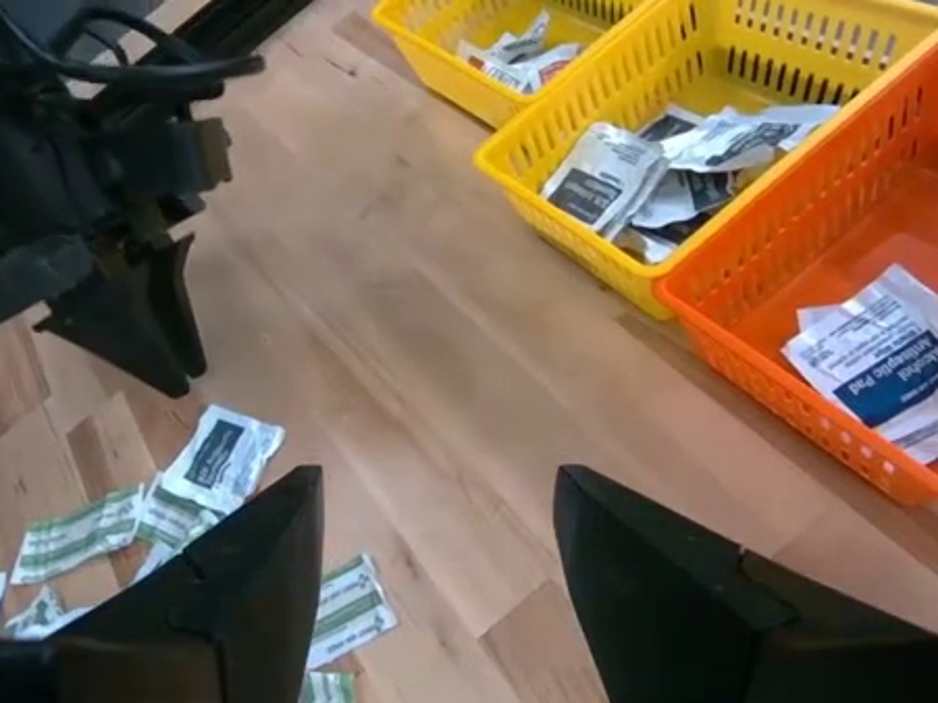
1. Still short of the orange tray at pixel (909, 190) after the jaws advance 10 in straight ahead?
A) Yes
B) No
B
2. The orange tray: lateral and vertical shift needed to align the TCP?
A) left 8 in; down 1 in
B) left 8 in; up 1 in
C) right 8 in; up 1 in
D) right 8 in; down 1 in
C
